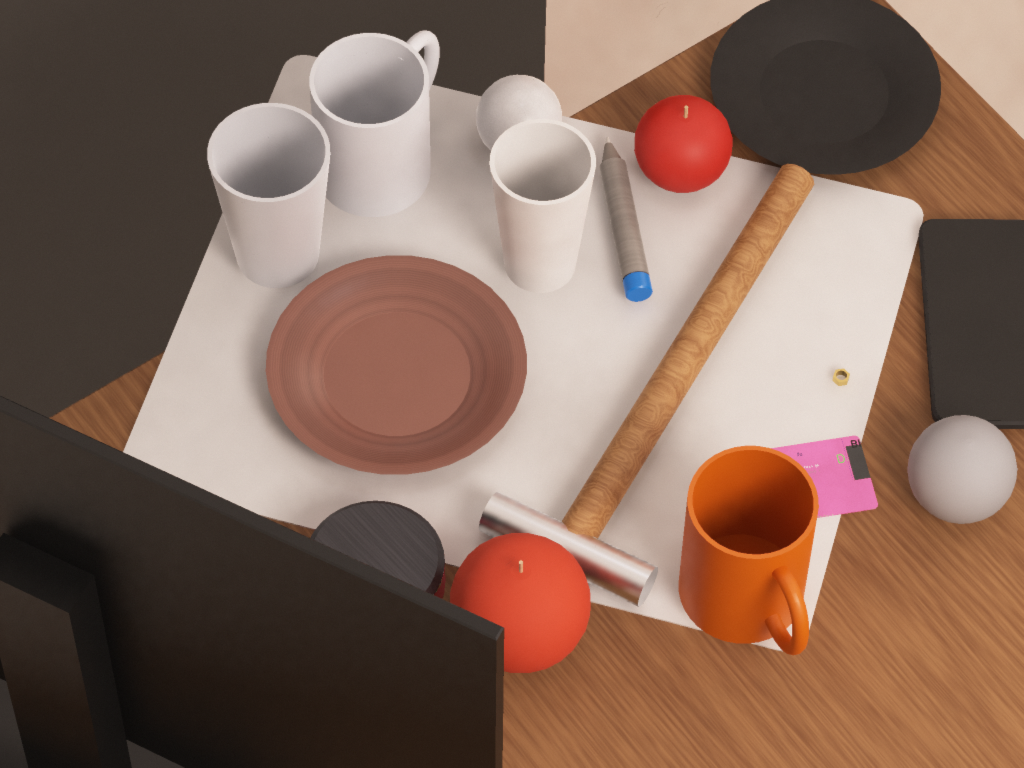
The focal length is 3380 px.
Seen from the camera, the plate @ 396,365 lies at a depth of 7.0 feet.
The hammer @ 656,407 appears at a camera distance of 6.9 feet.
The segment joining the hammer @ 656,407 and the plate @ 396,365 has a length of 0.6 feet.
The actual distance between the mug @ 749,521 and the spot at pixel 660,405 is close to 0.3 feet.
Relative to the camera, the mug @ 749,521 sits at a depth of 6.8 feet.
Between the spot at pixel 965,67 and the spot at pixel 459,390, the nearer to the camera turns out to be the spot at pixel 459,390.
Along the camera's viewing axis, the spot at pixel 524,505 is 6.8 feet out.
